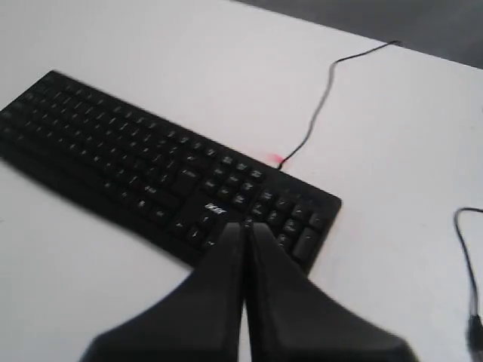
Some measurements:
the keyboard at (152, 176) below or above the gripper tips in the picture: Above.
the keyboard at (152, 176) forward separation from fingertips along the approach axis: 288 mm.
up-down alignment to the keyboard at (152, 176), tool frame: Down: 84 mm.
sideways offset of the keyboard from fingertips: Left: 98 mm.
